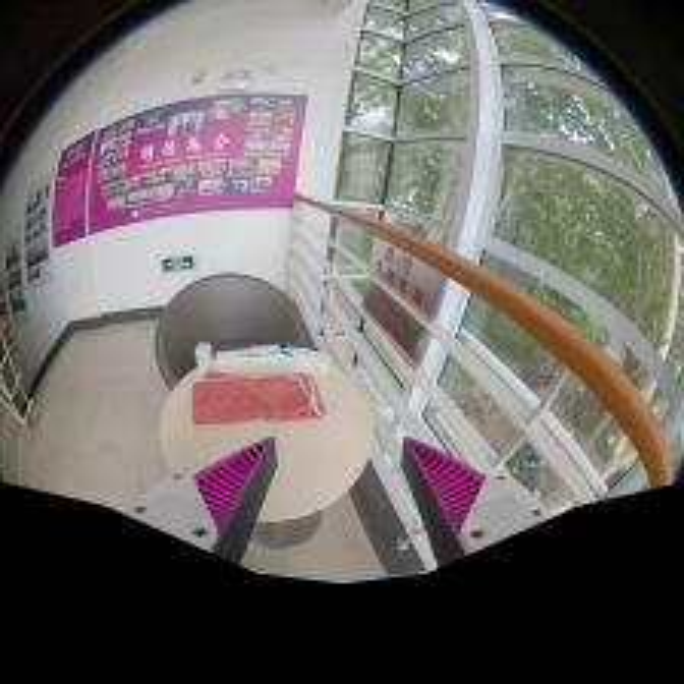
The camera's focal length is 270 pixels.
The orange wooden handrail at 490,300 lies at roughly 0.5 meters from the camera.
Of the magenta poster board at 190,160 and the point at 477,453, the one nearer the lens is the point at 477,453.
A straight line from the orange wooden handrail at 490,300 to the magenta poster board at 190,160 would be 2.5 meters long.
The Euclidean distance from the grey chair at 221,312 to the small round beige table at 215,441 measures 1.0 meters.
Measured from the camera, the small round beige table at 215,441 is 0.6 meters away.
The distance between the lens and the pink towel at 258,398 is 0.7 meters.
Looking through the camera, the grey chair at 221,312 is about 1.4 meters away.
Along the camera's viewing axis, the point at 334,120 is 1.9 meters out.
